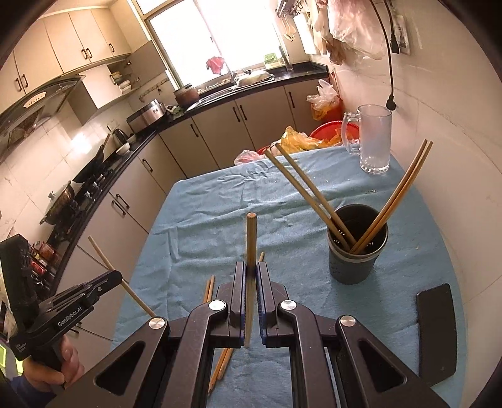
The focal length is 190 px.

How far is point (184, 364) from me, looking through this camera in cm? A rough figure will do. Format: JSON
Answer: {"result_cm": 4}
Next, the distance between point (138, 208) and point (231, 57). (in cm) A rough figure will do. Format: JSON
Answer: {"result_cm": 157}
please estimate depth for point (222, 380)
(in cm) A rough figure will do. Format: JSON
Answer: {"result_cm": 21}
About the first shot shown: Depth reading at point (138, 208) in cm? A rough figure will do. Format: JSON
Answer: {"result_cm": 116}
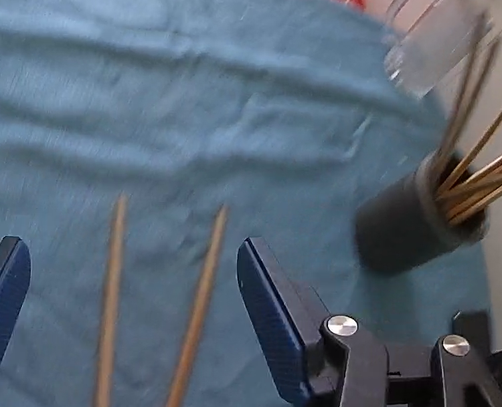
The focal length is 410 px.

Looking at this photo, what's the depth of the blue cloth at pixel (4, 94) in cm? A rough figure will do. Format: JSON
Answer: {"result_cm": 25}
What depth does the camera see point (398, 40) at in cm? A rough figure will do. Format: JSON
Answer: {"result_cm": 52}
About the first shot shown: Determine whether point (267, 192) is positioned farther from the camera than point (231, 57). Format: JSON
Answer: {"result": false}
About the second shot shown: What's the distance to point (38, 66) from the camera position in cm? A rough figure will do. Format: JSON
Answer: {"result_cm": 27}
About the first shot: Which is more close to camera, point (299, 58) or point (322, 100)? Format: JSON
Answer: {"result": "point (322, 100)"}
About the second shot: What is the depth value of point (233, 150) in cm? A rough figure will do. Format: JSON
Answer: {"result_cm": 33}
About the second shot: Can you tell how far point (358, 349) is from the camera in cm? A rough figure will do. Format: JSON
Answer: {"result_cm": 8}
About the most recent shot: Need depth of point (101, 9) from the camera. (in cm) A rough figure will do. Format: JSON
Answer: {"result_cm": 32}
